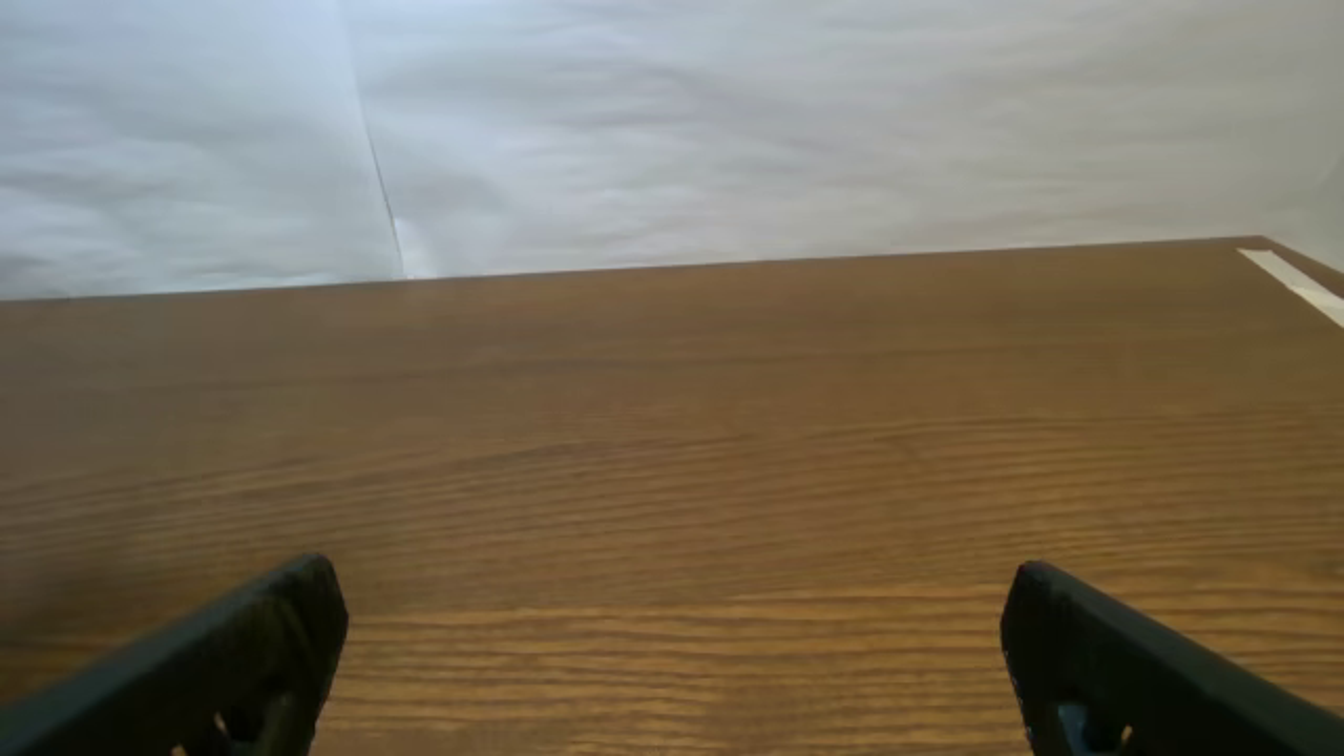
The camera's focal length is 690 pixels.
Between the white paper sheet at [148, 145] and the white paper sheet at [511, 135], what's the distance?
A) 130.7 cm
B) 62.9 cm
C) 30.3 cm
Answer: C
